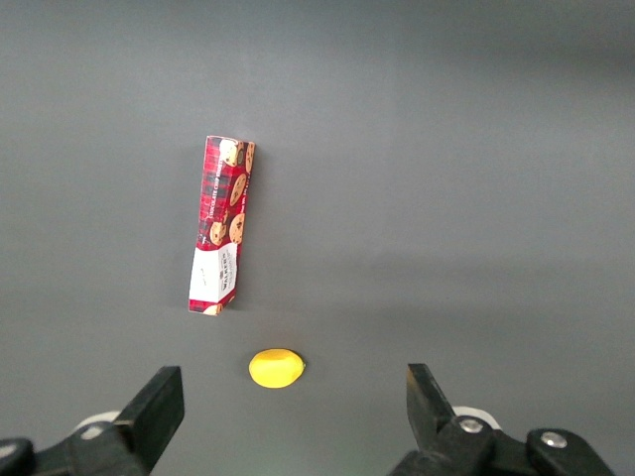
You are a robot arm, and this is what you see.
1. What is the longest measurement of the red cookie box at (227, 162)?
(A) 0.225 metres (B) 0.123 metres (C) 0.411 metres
(A)
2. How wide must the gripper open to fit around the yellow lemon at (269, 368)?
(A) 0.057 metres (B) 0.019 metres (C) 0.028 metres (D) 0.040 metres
(A)
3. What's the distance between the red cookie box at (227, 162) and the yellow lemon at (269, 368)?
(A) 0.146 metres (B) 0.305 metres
(B)
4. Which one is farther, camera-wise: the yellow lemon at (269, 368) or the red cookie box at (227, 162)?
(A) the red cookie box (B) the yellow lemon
(B)
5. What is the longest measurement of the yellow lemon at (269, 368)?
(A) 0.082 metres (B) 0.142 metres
(A)
